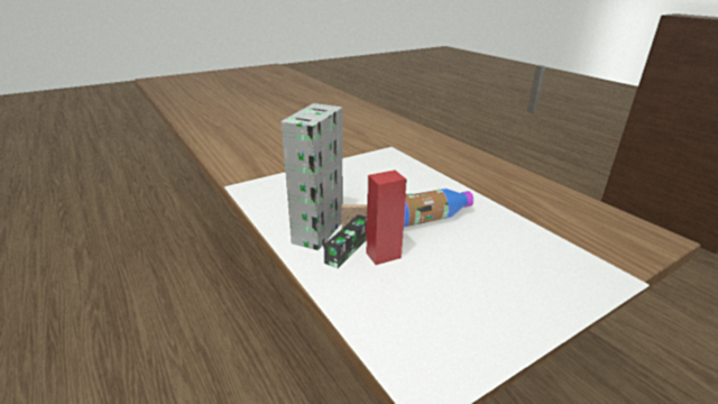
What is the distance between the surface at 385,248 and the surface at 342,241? 0.066 m
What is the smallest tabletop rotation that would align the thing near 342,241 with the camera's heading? 30 degrees
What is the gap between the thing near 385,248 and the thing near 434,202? 0.043 m
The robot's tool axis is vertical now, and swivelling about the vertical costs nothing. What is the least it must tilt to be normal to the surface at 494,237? 0 degrees
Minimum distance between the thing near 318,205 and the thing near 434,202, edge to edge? 0.081 m
